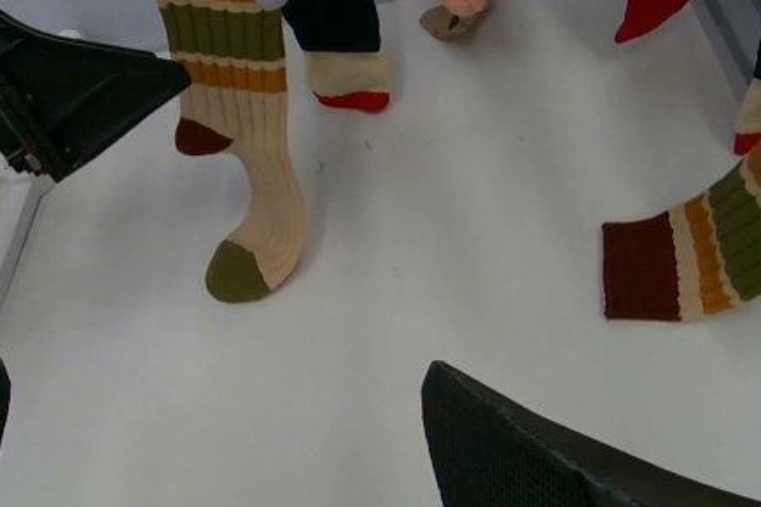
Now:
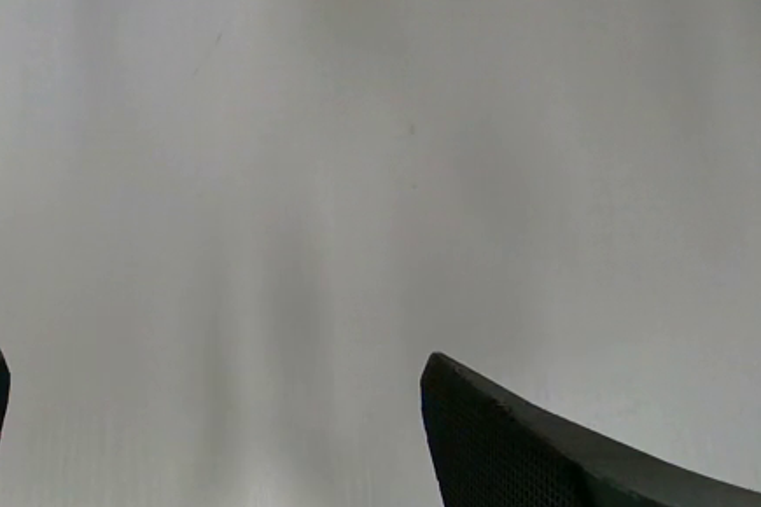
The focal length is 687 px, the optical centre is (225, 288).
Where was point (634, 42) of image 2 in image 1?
[550, 211]
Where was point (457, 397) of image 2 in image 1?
on the gripper
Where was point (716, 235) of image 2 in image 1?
[613, 329]
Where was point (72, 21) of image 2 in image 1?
[179, 207]
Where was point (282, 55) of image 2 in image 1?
[313, 223]
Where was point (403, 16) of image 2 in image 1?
[394, 199]
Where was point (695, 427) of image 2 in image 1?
hidden
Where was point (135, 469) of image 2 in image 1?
[188, 489]
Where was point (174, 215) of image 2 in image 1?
[233, 322]
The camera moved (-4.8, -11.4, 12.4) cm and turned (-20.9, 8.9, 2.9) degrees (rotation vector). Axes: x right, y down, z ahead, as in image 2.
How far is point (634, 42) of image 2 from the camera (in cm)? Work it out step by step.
Match in image 1: (550, 211)
Lens distortion: small
With the camera's turn undone = (550, 211) rotated by (20.9, -8.9, -2.9) degrees = (445, -68)
Disparity in x = 445 − 634 = -189 px
Pixels from centre = 445 − 225 = 220 px
Depth = (focal length × move right − pixels from centre × move ahead) ÷ disparity = (687 × (-4.8) − 220 × 12.4) ÷ (-189) = (-3297.6 − 2728) ÷ (-189) = -6025.6 ÷ (-189) = 31.9 cm
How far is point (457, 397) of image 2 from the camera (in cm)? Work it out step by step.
Match in image 1: it moves with the camera, so can't triangulate
Estimated depth ≈ 12.9 cm
